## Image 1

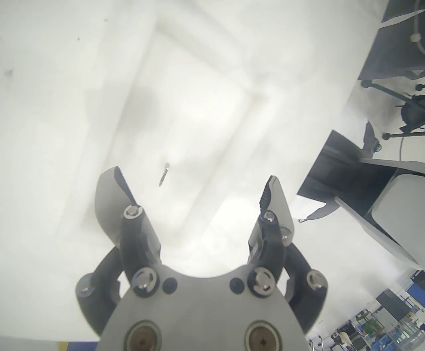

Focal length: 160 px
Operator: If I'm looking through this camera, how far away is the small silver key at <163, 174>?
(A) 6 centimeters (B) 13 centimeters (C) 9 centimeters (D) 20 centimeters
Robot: D
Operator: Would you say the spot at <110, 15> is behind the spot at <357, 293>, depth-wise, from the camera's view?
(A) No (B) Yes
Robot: A
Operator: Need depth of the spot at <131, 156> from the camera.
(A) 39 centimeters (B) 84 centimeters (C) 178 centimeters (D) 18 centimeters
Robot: D
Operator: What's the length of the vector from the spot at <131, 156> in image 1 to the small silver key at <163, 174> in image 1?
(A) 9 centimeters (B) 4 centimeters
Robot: B
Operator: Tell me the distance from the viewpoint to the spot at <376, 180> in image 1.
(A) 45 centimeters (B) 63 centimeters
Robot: B
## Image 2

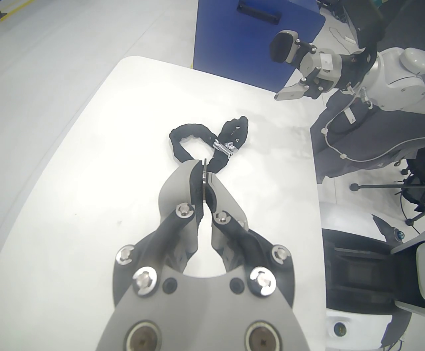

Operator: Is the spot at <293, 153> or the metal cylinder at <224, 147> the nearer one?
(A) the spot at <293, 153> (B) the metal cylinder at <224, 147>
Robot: B
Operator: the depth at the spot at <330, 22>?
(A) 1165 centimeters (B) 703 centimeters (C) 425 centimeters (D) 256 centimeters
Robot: D
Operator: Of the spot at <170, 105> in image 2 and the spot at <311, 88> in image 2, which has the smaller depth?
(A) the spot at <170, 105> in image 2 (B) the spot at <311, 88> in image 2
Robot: B
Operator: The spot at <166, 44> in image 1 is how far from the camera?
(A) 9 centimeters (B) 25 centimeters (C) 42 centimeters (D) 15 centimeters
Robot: D
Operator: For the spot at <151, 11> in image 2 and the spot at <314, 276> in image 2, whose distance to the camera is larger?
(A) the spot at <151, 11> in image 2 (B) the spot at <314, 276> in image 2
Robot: A
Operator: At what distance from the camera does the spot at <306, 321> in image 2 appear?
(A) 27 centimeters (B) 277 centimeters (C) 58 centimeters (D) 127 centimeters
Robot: A
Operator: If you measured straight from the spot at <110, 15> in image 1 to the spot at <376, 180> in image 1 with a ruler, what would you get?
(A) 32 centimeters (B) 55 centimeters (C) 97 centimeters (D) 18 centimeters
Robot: C
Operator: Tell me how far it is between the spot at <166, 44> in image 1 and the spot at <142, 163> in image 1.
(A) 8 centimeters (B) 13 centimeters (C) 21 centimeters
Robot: B
